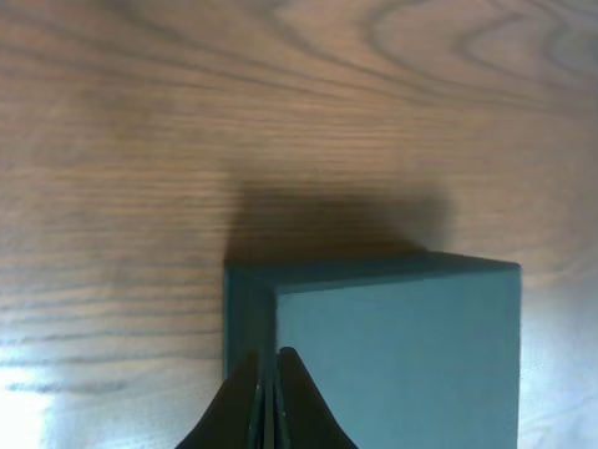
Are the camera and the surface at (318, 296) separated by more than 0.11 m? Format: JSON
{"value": true}
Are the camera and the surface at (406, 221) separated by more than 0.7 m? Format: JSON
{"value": false}
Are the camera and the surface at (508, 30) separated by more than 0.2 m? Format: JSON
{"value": true}
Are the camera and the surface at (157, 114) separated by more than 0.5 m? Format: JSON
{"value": false}
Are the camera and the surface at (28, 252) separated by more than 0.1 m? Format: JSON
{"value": true}
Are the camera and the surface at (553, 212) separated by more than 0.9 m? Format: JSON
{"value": false}
